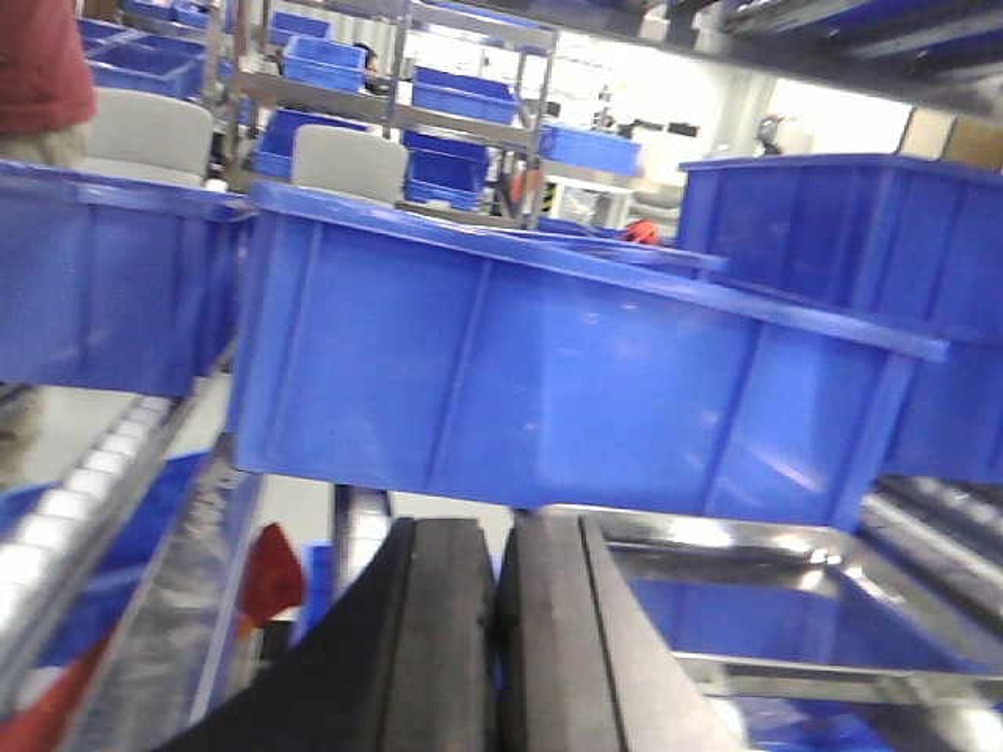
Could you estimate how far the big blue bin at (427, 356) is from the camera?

485 mm

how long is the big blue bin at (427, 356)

456 mm

